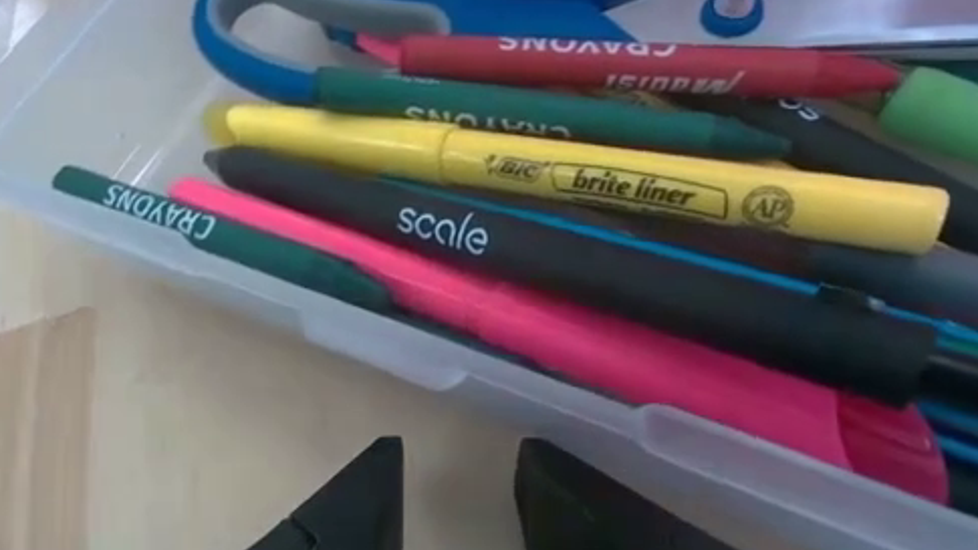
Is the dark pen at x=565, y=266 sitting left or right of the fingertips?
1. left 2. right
2
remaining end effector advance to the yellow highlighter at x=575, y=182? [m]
0.006 meters
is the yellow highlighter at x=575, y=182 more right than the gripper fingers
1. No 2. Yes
2
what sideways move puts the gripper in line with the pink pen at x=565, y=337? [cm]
right 1.3 centimeters
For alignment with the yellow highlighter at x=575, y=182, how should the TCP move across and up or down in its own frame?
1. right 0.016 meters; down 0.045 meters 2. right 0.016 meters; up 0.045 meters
2
